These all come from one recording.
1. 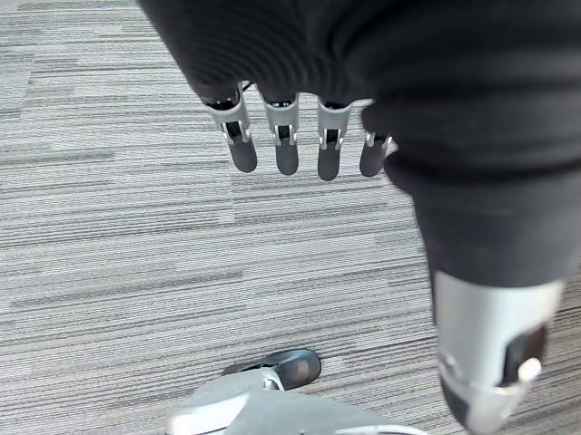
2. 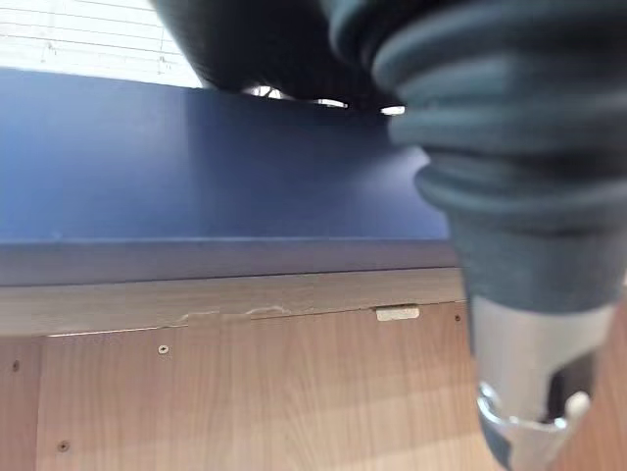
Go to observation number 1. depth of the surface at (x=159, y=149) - 0.58 m
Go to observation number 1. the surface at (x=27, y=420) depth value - 0.42 m
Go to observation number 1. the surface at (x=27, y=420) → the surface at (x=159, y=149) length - 0.50 m
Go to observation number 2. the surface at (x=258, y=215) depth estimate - 0.07 m
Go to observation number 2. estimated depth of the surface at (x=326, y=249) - 0.07 m
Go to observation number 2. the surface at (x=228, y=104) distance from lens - 0.08 m
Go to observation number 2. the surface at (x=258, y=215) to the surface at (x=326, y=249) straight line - 0.02 m
